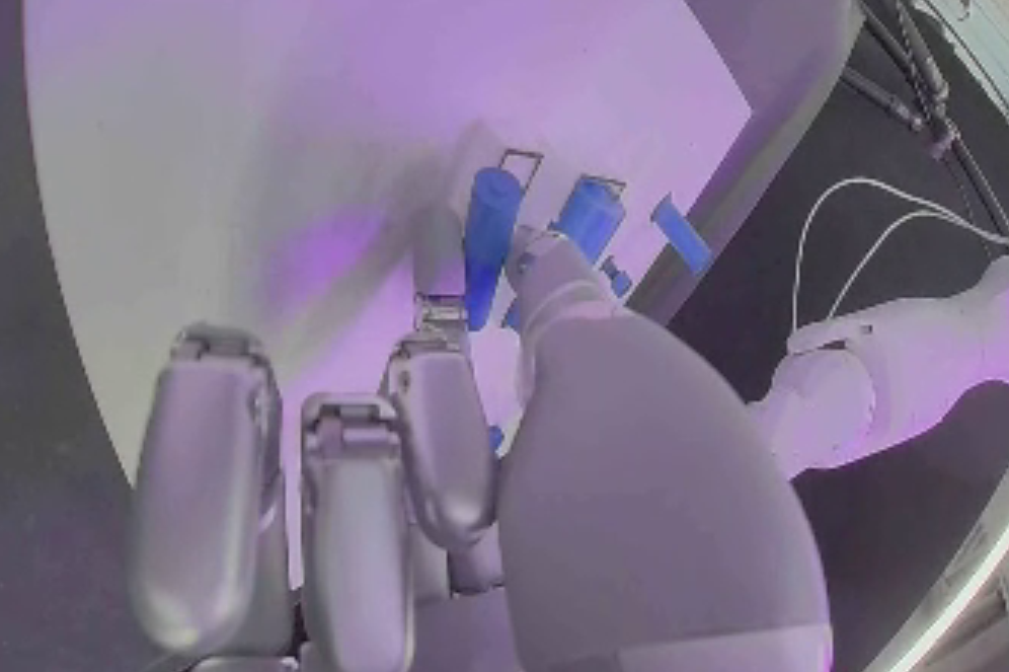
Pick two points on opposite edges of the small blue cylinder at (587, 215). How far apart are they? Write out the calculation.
Actual size ≈ 2.2 cm
Edge pixels: (565, 200), (613, 232)
Size in pixels = √((613 - 565)² + (232 - 200)²) = 58 px
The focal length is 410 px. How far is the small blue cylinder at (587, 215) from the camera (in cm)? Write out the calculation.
Depth = focal length × actual size / size in pixels = 410 × 2.2 / 58 = 15.6 cm
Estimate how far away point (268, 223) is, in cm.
9.2
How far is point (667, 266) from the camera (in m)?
0.43
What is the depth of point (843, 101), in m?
0.52
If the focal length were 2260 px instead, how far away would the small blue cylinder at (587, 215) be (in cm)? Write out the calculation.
Depth = focal length × actual size / size in pixels = 2260 × 2.2 / 58 = 85.7 cm
